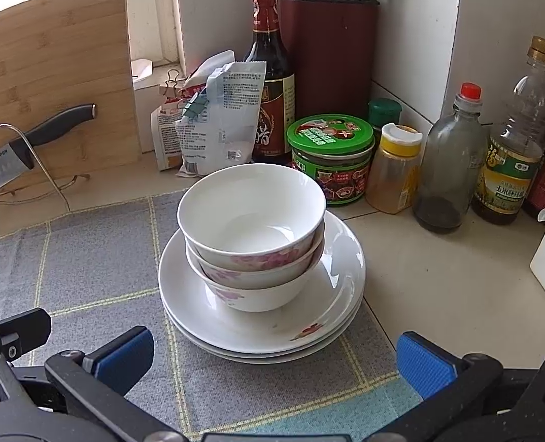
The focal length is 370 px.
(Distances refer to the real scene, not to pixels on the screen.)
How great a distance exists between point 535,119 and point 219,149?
0.375 meters

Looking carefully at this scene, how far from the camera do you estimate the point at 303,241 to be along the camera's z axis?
10.20 inches

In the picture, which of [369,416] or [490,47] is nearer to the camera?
[369,416]

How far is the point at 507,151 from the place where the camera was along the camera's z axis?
347 mm

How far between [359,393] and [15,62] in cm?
53.8

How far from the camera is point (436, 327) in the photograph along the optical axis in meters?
0.301

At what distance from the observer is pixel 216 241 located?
29.9 cm

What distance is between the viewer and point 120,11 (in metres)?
0.391

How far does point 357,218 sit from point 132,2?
0.484 m

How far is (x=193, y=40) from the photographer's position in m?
0.486

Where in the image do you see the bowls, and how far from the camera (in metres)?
(251, 234), 0.307 metres

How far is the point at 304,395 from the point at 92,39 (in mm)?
453

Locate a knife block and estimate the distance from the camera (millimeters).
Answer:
(330, 49), 436 millimeters

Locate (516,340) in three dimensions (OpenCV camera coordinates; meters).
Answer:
(0.220, 0.106, 0.279)

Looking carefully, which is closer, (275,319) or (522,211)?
(275,319)

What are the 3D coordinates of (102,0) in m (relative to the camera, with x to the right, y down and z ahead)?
(-0.212, -0.277, 0.382)

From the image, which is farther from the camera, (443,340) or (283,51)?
(283,51)

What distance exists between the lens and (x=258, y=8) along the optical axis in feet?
1.308

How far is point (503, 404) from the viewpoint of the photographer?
2.86 inches
